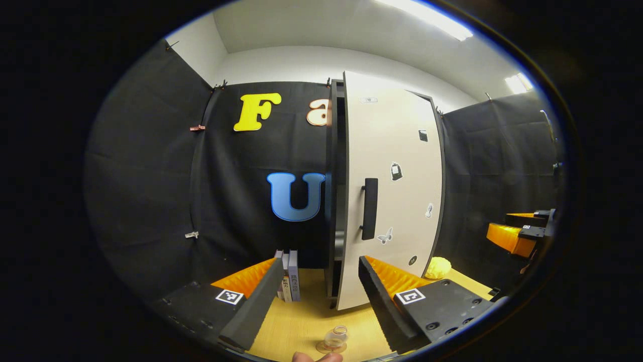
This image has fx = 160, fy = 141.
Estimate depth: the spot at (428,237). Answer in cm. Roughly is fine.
That's 42 cm.
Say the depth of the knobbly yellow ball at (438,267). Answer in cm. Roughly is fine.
Approximately 56 cm.
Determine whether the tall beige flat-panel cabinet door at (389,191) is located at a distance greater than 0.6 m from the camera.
No
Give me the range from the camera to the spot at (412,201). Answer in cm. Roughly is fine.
I'd say 39 cm.
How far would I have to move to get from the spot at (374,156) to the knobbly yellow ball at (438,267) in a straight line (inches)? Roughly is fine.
About 31 in, straight-line.
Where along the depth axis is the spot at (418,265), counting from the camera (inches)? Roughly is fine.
Estimated at 16 in.
